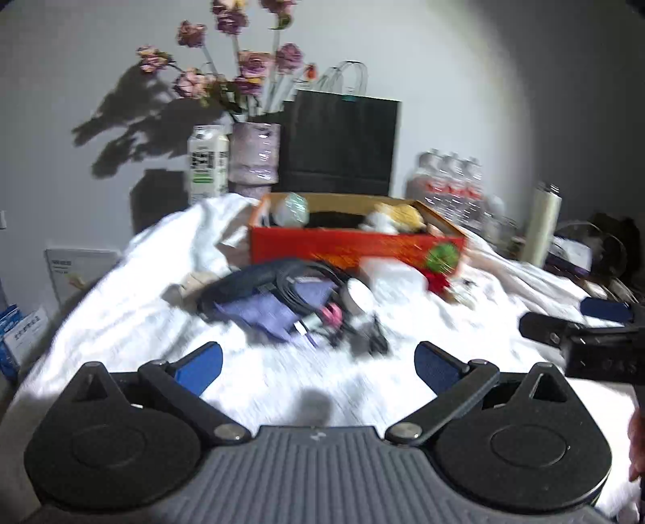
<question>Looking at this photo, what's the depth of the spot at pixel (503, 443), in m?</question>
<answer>Roughly 0.048 metres.</answer>
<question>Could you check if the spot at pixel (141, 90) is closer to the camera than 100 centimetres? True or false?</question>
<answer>true</answer>
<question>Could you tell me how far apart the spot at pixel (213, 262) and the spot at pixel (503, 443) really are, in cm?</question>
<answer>Straight line: 42.3 centimetres.</answer>
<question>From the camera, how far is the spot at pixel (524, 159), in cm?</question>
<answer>Maybe 75.4 centimetres.</answer>
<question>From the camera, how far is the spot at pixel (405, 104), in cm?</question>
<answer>Roughly 70.2 centimetres.</answer>
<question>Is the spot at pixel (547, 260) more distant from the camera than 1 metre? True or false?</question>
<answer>false</answer>
